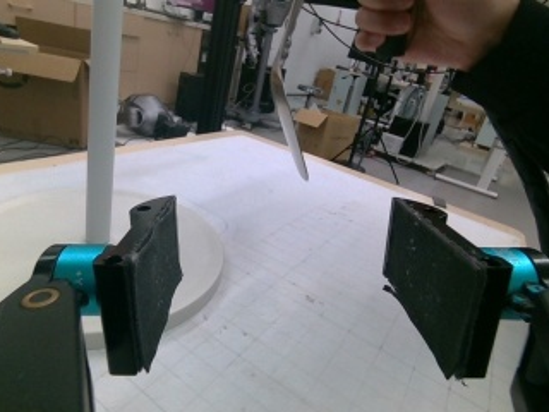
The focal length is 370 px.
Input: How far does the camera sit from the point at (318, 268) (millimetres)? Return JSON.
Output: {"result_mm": 360}
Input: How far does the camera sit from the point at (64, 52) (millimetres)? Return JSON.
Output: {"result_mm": 2144}
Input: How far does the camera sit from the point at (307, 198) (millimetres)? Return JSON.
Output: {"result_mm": 517}
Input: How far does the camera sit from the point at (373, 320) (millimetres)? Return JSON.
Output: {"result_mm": 307}
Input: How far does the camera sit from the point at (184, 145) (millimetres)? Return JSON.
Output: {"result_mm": 613}
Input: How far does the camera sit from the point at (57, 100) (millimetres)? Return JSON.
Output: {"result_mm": 1979}
